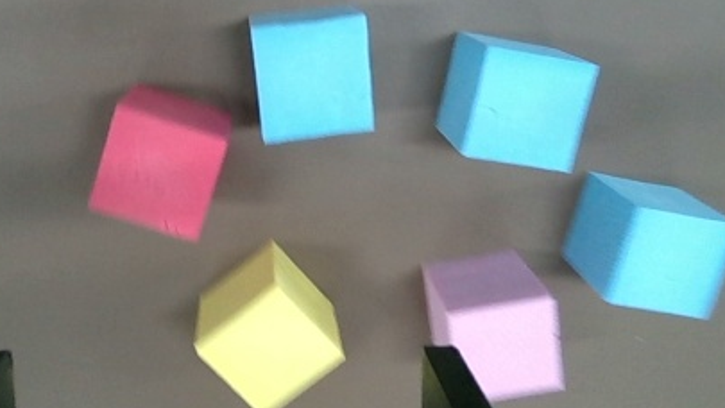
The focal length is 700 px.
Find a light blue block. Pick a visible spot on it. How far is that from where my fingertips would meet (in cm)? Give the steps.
Where the fingertips would meet: at (218, 360), depth ≈ 16.4 cm
Light blue block: at (314, 52), depth ≈ 35.2 cm
Ahead = object depth - fingertip depth = 35.2 - 16.4 = 18.8 cm
Right of the fingertips ≈ 3.6 cm
Down from the fingertips ≈ -8.8 cm
Distance = √(ahead² + right² + down²) = √(18.8² + 3.6² + (-8.8)²) = 21.1 cm
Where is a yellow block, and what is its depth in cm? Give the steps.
Location: (265, 324)
Edge pixels: (225, 278), (309, 385)
Size in pixels = √((309 - 225)² + (385 - 278)²) = 136 px
True size ≈ 8.2 cm
Depth = focal length × true size / size in pixels = 700 × 8.2 / 136 = 42.2 cm
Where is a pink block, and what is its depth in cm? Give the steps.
Location: (493, 310)
Edge pixels: (483, 254), (506, 397)
Size in pixels = √((506 - 483)² + (397 - 254)²) = 145 px
True size ≈ 8.4 cm
Depth = focal length × true size / size in pixels = 700 × 8.4 / 145 = 40.6 cm
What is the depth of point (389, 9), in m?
0.404
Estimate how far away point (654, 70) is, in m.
0.413
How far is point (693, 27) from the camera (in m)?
0.407
